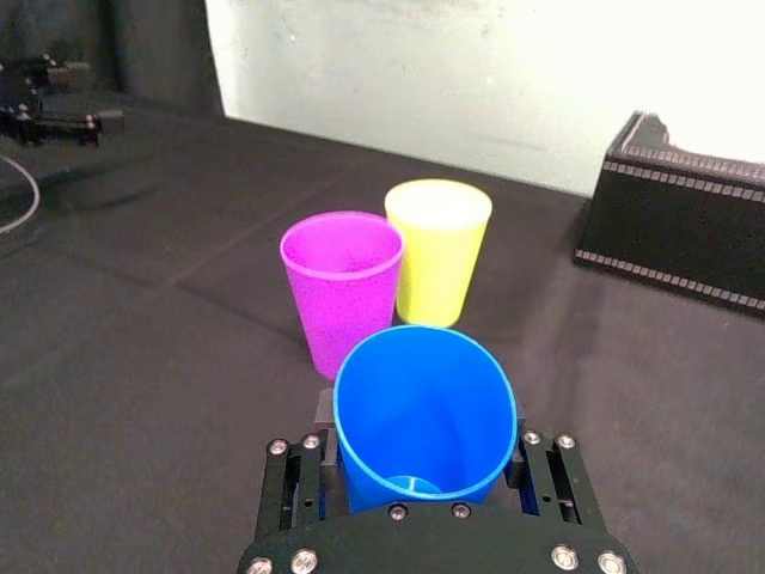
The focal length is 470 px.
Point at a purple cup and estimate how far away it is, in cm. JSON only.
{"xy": [341, 256], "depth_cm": 27.9}
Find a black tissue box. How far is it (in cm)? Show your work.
Position in the image: (675, 220)
Opposite edges: (668, 289), (707, 155)
Apparent size = sqrt((707 - 668)^2 + (289 - 155)^2) = 140 px
Real size: about 9.6 cm
Depth = focal length * real size / apparent size = 470 * 9.6 / 140 = 32.2 cm
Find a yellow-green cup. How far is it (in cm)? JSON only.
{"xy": [439, 215], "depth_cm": 28.5}
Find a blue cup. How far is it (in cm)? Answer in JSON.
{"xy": [426, 417], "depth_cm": 20.0}
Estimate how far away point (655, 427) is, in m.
0.25
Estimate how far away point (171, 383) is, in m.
0.27
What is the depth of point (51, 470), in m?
0.22
